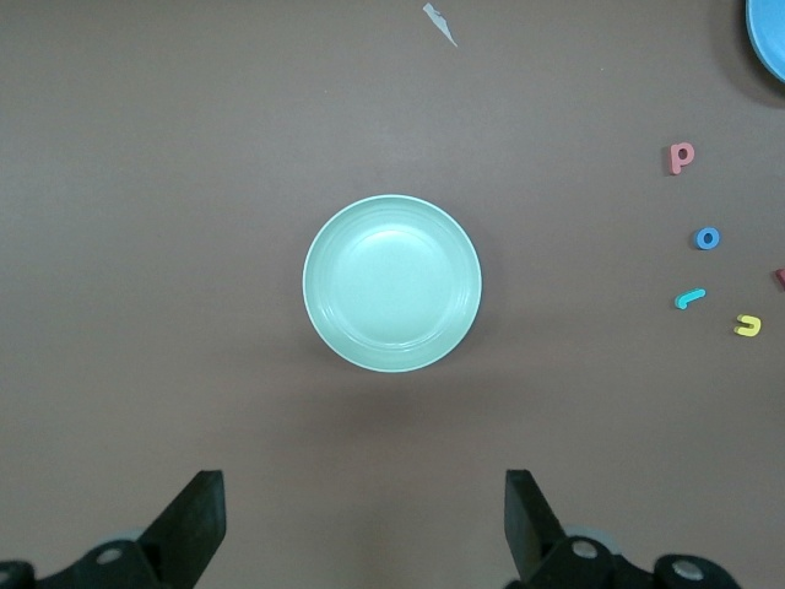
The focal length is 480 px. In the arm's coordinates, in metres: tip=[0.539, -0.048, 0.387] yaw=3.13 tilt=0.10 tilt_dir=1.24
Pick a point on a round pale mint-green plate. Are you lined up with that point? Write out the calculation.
Round pale mint-green plate: pixel (390, 275)
Going straight down, the gripper lands at: (397, 294)
Gap right in the picture ≈ -0.007 m
Gap up in the picture ≈ 0.021 m
Picture right, in the arm's axes = (cos(yaw), sin(yaw)) = (cos(3.13), sin(3.13)) = (-1.000, 0.012)
Picture up, in the arm's axes = (-sin(yaw), cos(yaw)) = (-0.012, -1.000)
Move = gap right × picture right + gap up × picture up = -0.007 × (-1.000, 0.012) + 0.021 × (-0.012, -1.000) = (0.007, -0.021) m
Target = tip + move = (0.539, -0.048) + (0.007, -0.021) = (0.546, -0.069) m
Distance to move = √(0.007² + (-0.021)²) = 0.022 m
Lined up (within 0.02 m)? 0.022 ≥ 0.02, so no
